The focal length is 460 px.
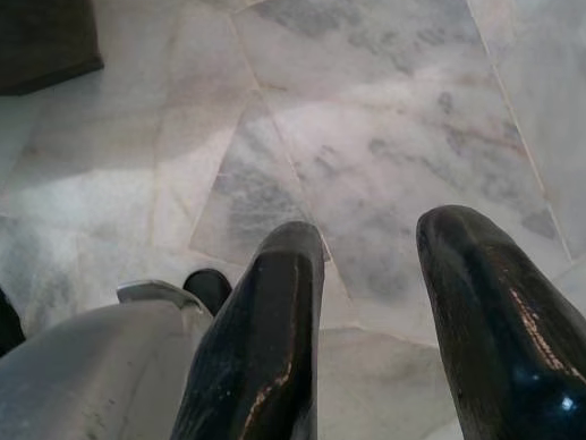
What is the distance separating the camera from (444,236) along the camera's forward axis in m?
0.084

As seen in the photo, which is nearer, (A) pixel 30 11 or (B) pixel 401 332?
(A) pixel 30 11

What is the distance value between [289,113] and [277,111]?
17 millimetres

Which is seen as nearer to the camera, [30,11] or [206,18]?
[30,11]

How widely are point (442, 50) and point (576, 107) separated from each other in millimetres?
218

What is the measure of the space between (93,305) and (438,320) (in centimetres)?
60.6

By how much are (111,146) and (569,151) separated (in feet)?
2.120

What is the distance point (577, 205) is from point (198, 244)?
54.8 cm

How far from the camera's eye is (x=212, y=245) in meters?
0.615

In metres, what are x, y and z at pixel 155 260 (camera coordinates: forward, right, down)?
(0.606, -0.181, 0.052)

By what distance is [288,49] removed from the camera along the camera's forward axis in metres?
0.618

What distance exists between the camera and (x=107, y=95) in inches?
23.64

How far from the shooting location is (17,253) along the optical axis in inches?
23.56

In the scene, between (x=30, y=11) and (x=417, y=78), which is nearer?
(x=30, y=11)

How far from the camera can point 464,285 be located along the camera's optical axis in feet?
0.233

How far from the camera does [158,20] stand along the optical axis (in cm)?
60.2

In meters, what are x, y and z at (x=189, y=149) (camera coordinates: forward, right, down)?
(0.610, -0.138, -0.095)

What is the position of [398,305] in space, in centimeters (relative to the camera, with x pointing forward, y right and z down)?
(63.6, 14.6, 11.8)

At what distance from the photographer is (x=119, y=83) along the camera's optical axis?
601 mm

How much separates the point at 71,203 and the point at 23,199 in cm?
6.2

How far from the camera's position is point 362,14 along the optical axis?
2.051 feet
